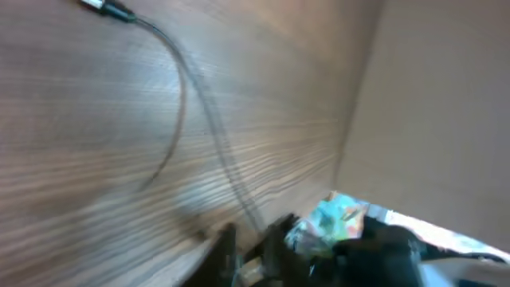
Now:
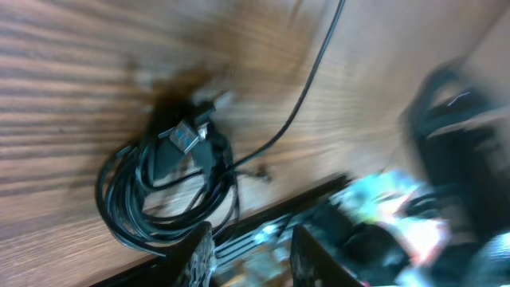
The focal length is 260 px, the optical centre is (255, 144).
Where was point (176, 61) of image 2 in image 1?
[80, 200]
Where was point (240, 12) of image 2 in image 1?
[128, 145]
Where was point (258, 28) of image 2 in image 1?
[149, 148]
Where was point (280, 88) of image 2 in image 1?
[188, 179]
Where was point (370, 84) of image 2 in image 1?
[275, 141]
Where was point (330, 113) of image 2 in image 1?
[246, 177]
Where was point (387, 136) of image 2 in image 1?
[316, 170]
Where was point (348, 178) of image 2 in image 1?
[296, 216]
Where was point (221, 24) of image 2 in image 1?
[113, 159]
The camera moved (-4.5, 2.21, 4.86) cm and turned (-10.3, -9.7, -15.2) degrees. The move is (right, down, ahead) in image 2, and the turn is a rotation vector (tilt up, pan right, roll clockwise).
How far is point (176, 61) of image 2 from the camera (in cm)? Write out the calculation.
Match in image 1: (80, 200)
Lens distortion: small
With the camera's turn undone = (80, 200) rotated by (10.3, 9.7, 15.2) degrees = (137, 113)
Shift in y = 113 - 61 = 52 px
Pixels from centre = 113 - 144 = -31 px
Depth = (focal length * move down - pixels from centre * move ahead) / shift = (260 * 2.21 - (-31) * 4.86) / 52 = (574.6 - (-150.66)) / 52 = 725.26 / 52 = 13.9 cm
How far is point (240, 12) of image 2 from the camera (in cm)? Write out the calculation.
Match in image 1: (128, 145)
Lens distortion: small
With the camera's turn undone = (128, 145) rotated by (10.3, 9.7, 15.2) degrees = (186, 73)
Shift in y = 73 - 12 = 61 px
Pixels from centre = 73 - 144 = -71 px
Depth = (focal length * move down - pixels from centre * move ahead) / shift = (260 * 2.21 - (-71) * 4.86) / 61 = (574.6 - (-345.06)) / 61 = 919.66 / 61 = 15.1 cm
